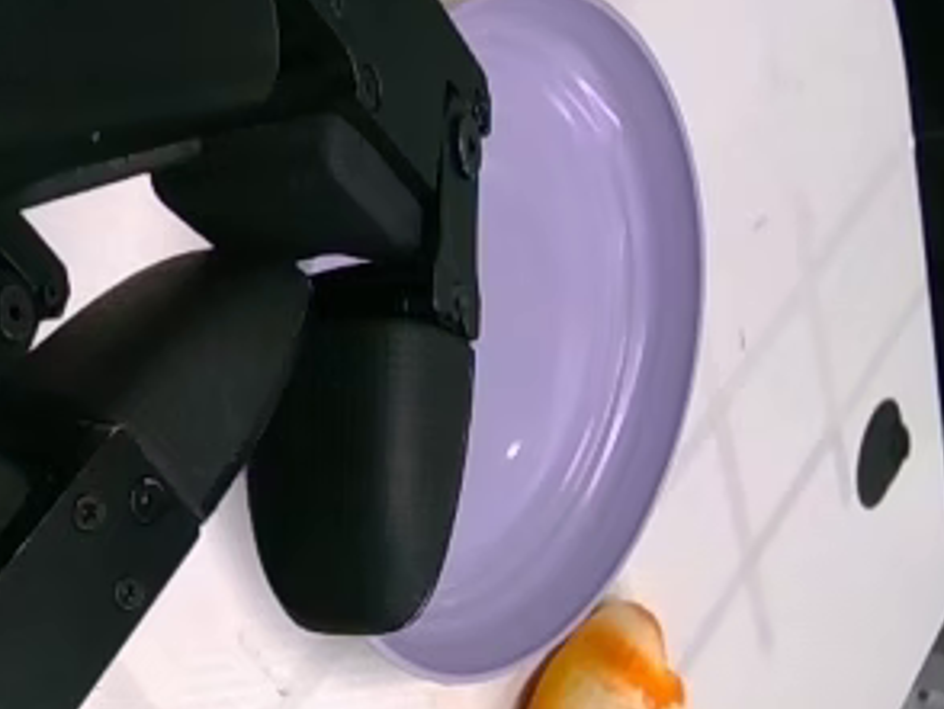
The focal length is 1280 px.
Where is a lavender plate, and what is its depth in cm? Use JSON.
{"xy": [592, 222], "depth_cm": 43.1}
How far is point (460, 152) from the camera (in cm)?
14.2
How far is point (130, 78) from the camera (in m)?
0.079
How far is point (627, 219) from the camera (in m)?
0.444
